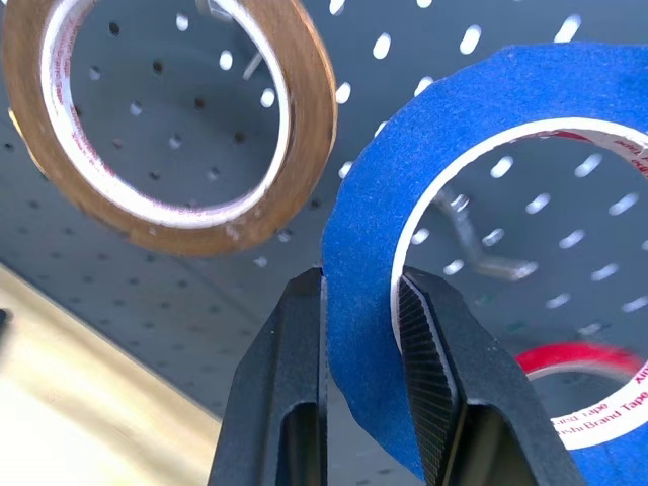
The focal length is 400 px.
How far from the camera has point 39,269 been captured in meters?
0.249

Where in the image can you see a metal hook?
(471, 243)

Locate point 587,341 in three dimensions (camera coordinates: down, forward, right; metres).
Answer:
(0.046, 0.186, 0.126)

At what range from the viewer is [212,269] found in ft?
0.719

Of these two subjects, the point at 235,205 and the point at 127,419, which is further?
the point at 127,419

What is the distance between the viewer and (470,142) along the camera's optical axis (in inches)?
3.66

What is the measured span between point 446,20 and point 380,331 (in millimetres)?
112

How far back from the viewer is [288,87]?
0.397 ft

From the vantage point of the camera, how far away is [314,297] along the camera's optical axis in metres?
0.079

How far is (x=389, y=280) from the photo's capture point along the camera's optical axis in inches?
3.74

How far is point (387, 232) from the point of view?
95 millimetres

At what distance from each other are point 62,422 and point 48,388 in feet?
0.075

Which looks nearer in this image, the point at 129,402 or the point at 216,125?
the point at 216,125

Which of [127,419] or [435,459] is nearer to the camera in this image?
[435,459]

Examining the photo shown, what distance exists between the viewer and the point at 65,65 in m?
0.126

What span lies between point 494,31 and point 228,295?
0.577 feet

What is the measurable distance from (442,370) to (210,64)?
0.152 metres

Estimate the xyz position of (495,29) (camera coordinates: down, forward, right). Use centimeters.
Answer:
(-7.5, 13.9, 6.1)
